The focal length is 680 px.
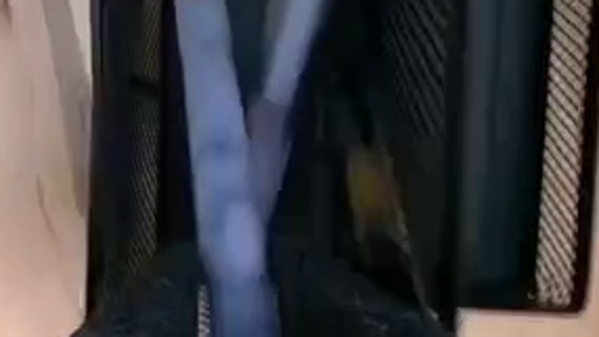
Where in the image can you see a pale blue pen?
(214, 149)

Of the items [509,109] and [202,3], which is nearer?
[202,3]

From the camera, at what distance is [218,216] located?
0.329 ft

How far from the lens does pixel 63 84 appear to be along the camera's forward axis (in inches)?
7.18

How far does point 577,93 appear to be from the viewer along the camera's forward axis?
211 mm

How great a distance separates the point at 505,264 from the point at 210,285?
0.441 feet

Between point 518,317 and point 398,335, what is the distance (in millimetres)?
150

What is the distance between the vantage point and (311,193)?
18.0 centimetres

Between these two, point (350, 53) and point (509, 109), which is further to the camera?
point (509, 109)

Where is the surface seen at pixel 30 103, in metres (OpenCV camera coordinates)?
(-0.076, -0.018, 0.181)

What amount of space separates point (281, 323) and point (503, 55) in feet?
0.434

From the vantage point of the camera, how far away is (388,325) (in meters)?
0.078

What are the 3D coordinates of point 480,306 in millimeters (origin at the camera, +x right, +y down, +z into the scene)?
(52, 40, 211)

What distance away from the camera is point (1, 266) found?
0.183 m

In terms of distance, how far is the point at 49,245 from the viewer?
185mm

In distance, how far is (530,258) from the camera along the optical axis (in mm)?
213

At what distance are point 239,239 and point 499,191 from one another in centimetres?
12.8
